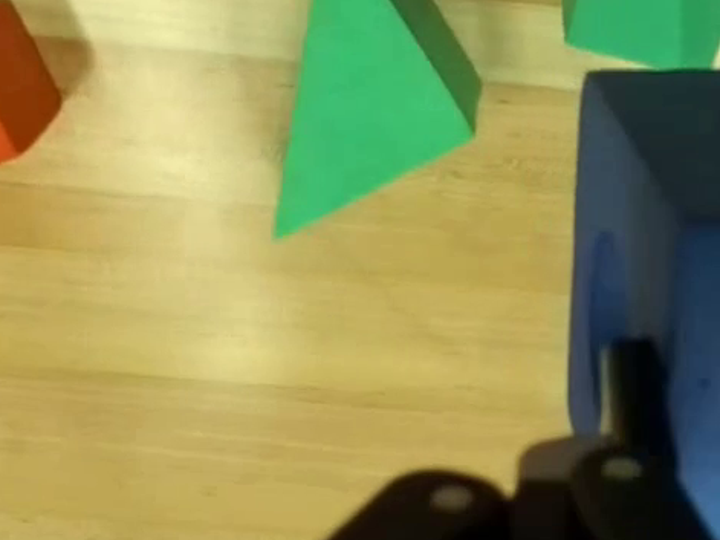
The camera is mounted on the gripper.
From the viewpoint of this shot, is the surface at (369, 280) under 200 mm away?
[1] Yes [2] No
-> 2
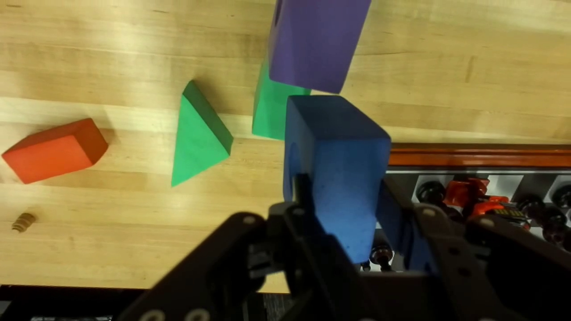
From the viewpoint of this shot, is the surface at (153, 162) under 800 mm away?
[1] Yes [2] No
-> 1
